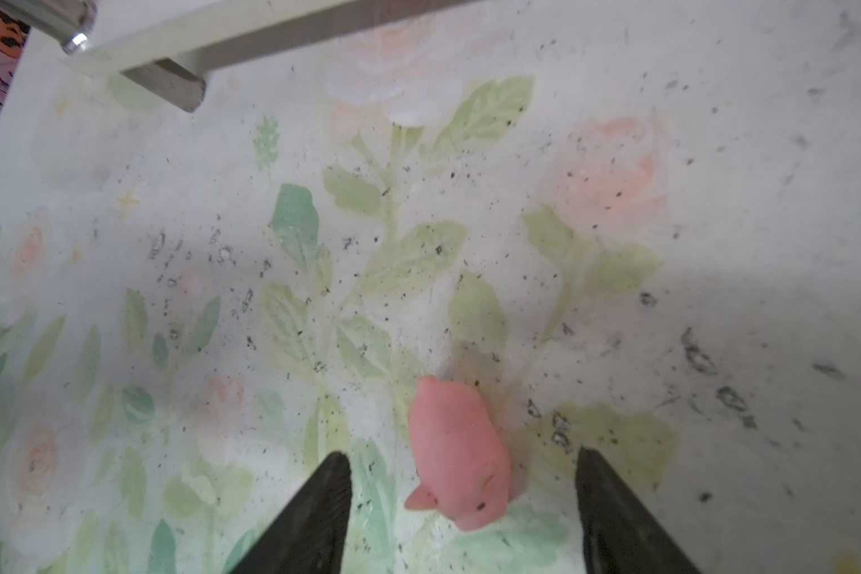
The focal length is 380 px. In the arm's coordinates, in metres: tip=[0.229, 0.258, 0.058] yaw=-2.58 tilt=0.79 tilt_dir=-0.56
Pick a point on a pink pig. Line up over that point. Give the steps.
Pink pig: pixel (459, 451)
Where the gripper would land: (505, 438)
Gap right in the picture ≈ -0.011 m
Gap up in the picture ≈ -0.003 m
Picture right, in the arm's axes = (cos(yaw), sin(yaw)) = (cos(-2.58), sin(-2.58)) = (-0.846, -0.533)
Picture up, in the arm's axes = (-sin(yaw), cos(yaw)) = (0.533, -0.846)
Move = gap right · picture right + gap up · picture up = -0.011 · (-0.846, -0.533) + (-0.003) · (0.533, -0.846) = (0.008, 0.008) m
New position = tip + move = (0.229, 0.258) + (0.008, 0.008) = (0.237, 0.266) m
Distance to move = √(0.008² + 0.008²) = 0.011 m
Already lined up (within 0.02 m)? 0.011 < 0.02, so yes
